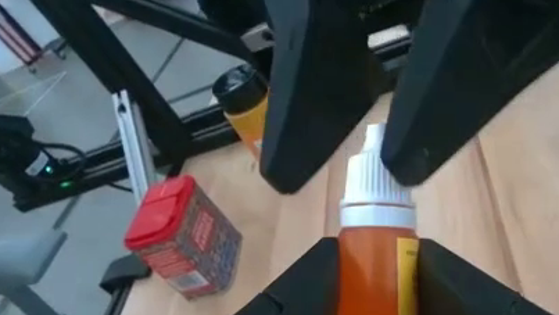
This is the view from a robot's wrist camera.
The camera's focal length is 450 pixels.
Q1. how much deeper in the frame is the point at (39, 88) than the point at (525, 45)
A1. About 437.4 cm

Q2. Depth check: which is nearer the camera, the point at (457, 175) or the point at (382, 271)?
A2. The point at (382, 271)

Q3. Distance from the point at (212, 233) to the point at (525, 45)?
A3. About 30.8 cm

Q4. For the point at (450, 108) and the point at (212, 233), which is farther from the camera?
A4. The point at (212, 233)

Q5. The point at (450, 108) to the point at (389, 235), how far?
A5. About 2.9 cm

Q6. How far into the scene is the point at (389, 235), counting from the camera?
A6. About 9.2 cm

